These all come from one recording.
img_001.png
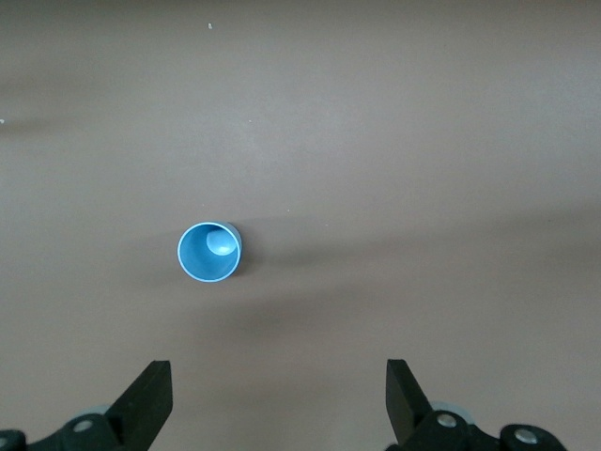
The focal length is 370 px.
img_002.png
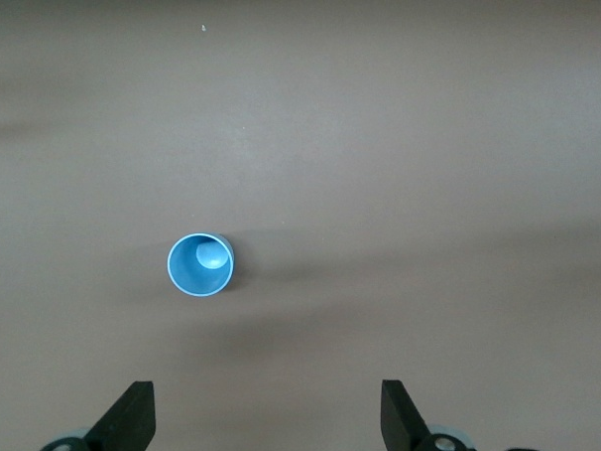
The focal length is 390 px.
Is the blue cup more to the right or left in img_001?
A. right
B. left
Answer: B
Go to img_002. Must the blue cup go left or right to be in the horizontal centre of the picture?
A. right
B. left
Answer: A
